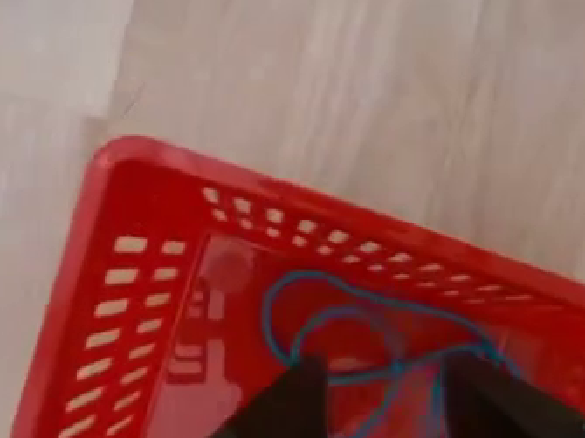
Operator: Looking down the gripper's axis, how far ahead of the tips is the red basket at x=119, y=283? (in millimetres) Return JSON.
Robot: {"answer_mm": 16}
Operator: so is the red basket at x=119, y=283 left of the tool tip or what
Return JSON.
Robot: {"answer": true}
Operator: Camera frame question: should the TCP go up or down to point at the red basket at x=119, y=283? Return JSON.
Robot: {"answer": "up"}
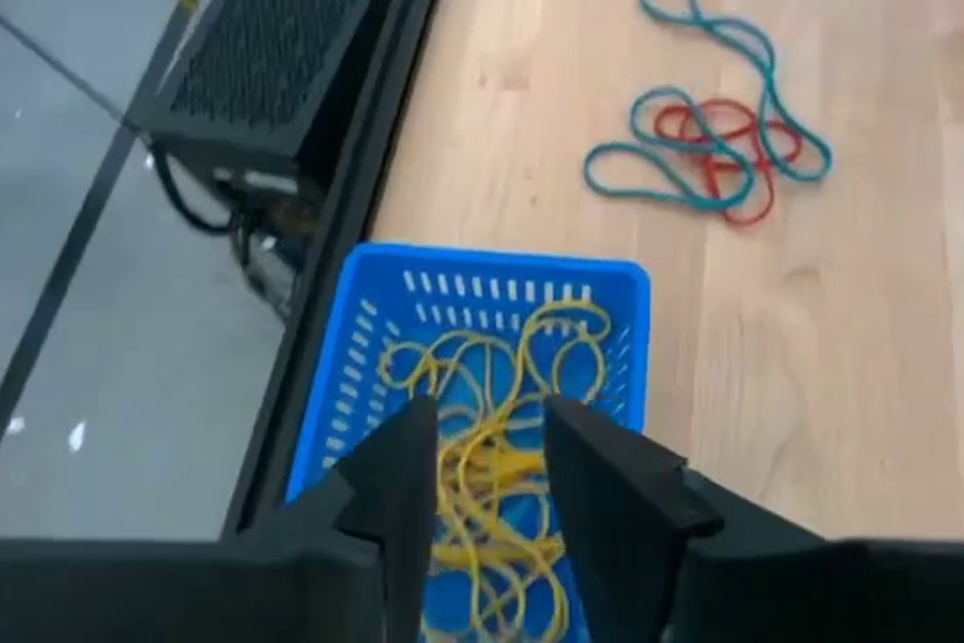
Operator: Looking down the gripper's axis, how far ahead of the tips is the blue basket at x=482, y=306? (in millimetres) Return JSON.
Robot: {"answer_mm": 130}
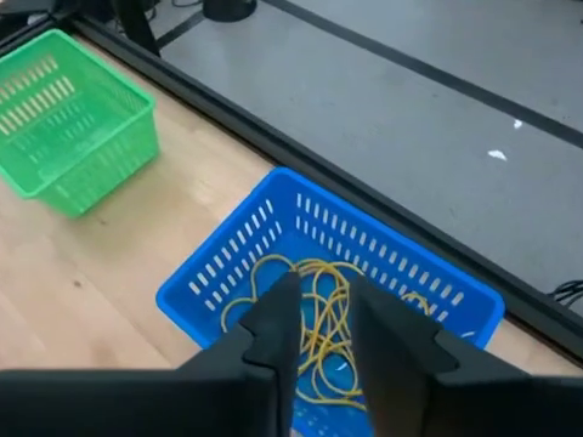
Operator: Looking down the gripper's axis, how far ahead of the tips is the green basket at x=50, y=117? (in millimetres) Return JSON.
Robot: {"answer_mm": 279}
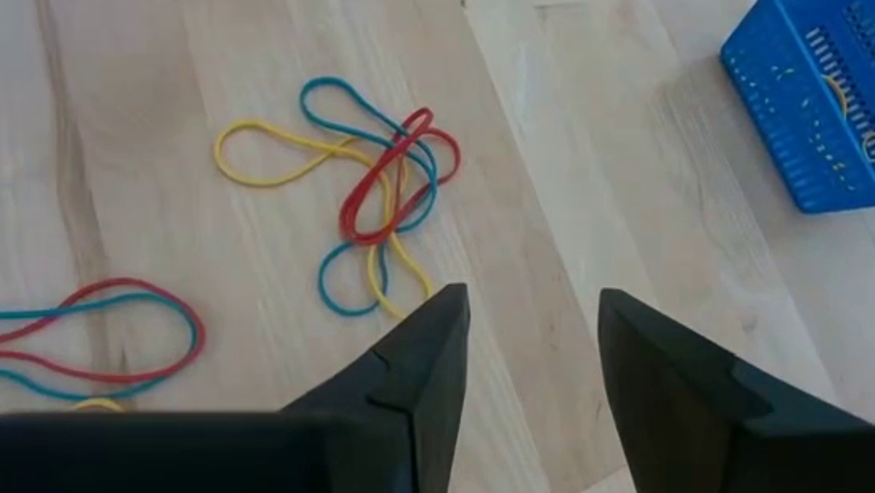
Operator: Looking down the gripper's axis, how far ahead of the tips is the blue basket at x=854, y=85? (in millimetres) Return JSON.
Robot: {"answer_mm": 283}
